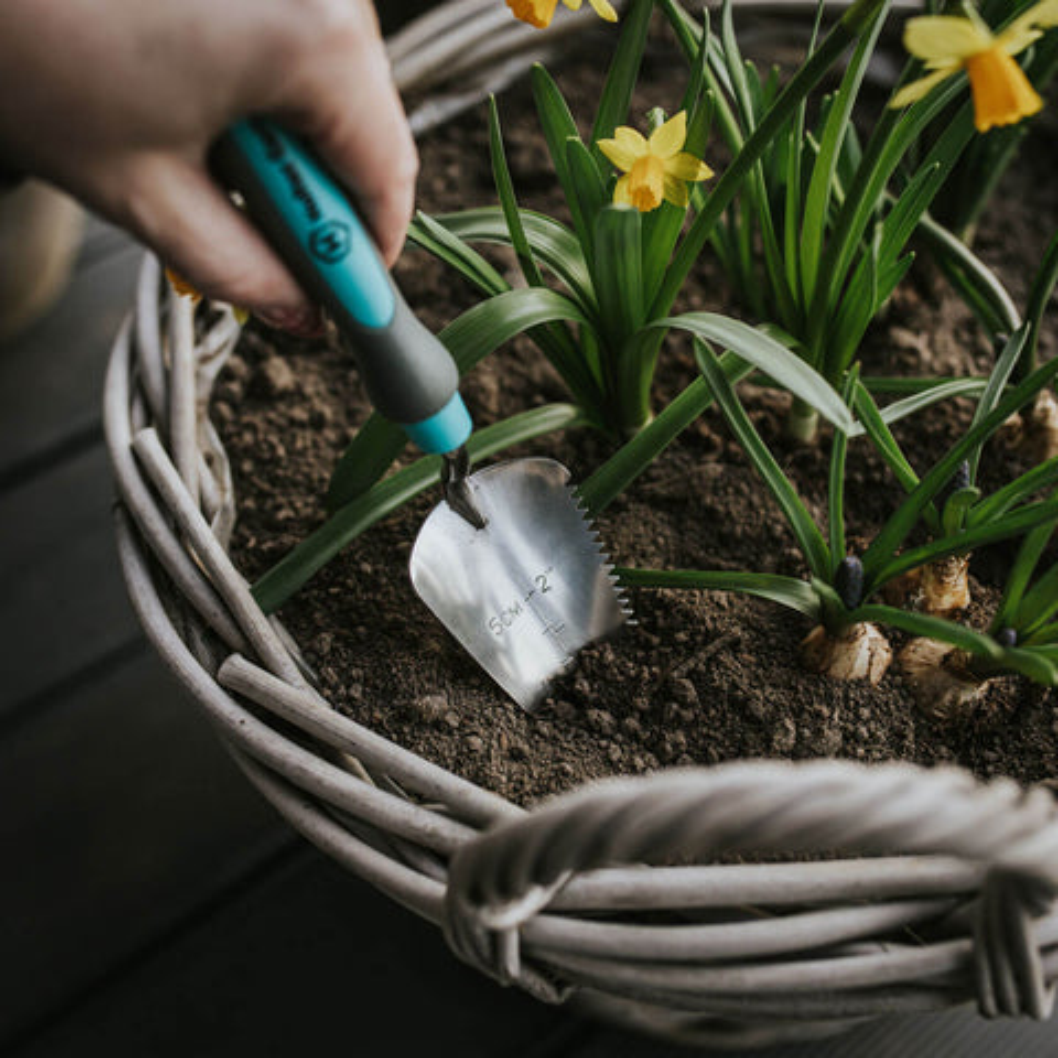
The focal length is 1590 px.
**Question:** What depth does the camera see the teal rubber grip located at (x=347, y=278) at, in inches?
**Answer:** Depth: 18.8in.

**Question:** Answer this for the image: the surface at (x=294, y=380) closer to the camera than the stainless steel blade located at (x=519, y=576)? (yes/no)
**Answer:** no

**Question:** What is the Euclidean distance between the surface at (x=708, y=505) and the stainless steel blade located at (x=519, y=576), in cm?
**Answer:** Roughly 8.5cm in a straight line.

